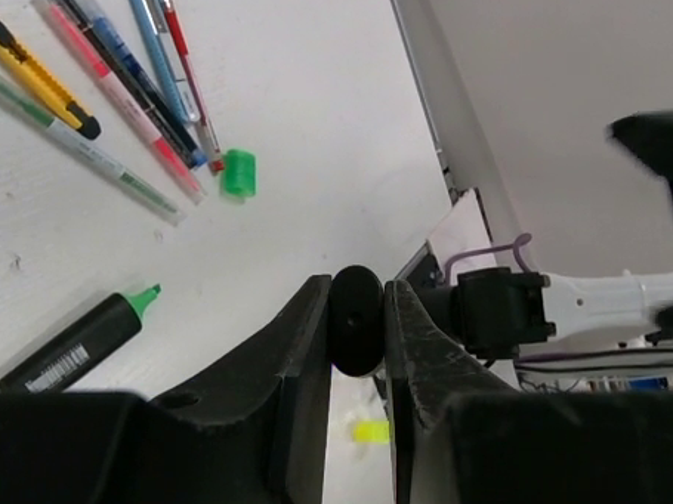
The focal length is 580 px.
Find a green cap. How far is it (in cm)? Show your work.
Location: (237, 181)
Edge pixels: (238, 150), (238, 197)
Size in pixels = 197 - 150 = 47 px
Physical size ≈ 3.5 cm
Depth = focal length * physical size / size in pixels = 580 * 3.5 / 47 = 43.2 cm
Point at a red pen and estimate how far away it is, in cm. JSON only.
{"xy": [204, 127], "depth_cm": 41.0}
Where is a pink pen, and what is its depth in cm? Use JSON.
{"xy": [56, 16], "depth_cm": 32.5}
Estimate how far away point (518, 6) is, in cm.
76.6
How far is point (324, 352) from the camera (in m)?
0.119
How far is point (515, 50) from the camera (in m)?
0.788
